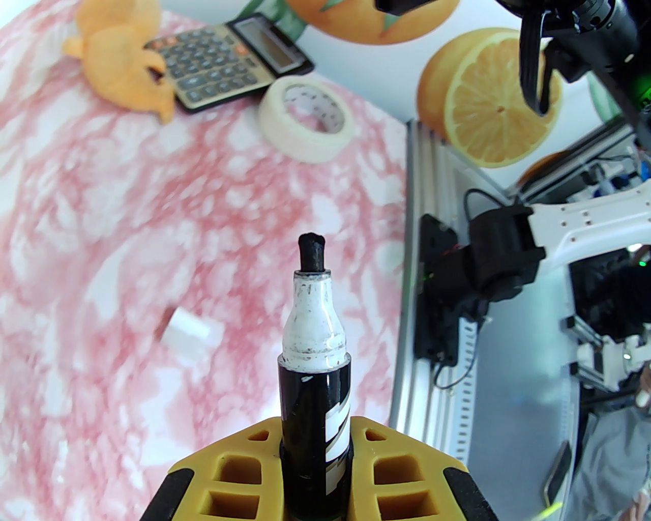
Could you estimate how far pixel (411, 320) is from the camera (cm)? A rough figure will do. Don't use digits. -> thirty-seven centimetres
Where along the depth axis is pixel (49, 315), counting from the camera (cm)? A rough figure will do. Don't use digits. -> twenty centimetres
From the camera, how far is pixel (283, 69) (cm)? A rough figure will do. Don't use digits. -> thirty-eight centimetres
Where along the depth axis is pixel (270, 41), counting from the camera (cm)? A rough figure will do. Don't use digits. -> thirty-eight centimetres
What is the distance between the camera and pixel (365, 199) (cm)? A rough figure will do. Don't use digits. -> forty-one centimetres
